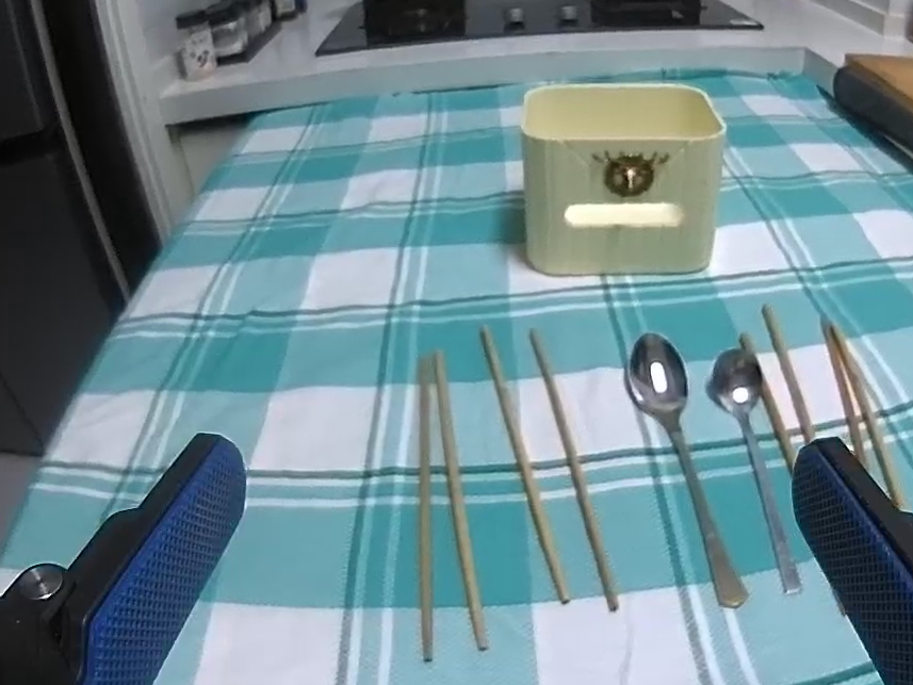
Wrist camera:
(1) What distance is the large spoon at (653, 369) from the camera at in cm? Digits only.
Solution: 42.4
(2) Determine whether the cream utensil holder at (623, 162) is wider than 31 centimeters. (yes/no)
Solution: No
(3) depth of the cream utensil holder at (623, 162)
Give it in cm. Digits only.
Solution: 49.1
